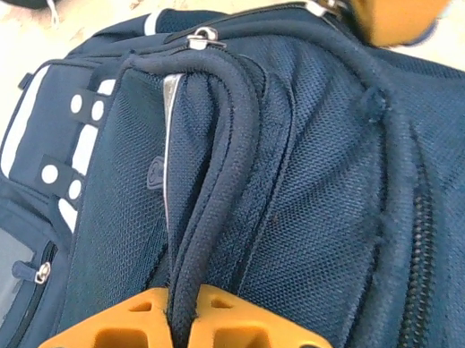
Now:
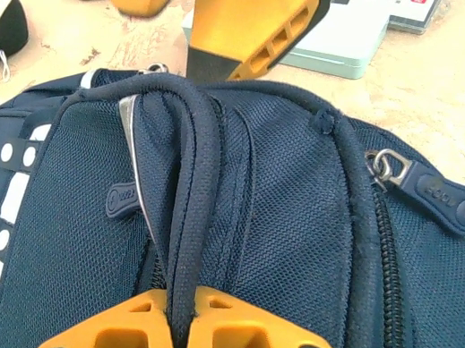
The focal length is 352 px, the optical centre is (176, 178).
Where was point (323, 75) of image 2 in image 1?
hidden
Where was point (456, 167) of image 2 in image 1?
out of view
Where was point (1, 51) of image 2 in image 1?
out of view
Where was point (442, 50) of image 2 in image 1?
out of view
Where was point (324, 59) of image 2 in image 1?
out of view
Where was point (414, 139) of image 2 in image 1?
out of view
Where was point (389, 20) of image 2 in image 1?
out of view
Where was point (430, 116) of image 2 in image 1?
out of view
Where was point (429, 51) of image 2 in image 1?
out of view
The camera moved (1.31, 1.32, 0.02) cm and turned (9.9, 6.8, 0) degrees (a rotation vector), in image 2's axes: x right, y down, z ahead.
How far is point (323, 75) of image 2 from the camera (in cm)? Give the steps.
Same point in image 1: hidden, so can't triangulate
Estimated depth ≈ 31.7 cm
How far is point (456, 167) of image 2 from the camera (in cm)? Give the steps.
Same point in image 1: out of view, so can't triangulate
Estimated depth ≈ 24.4 cm
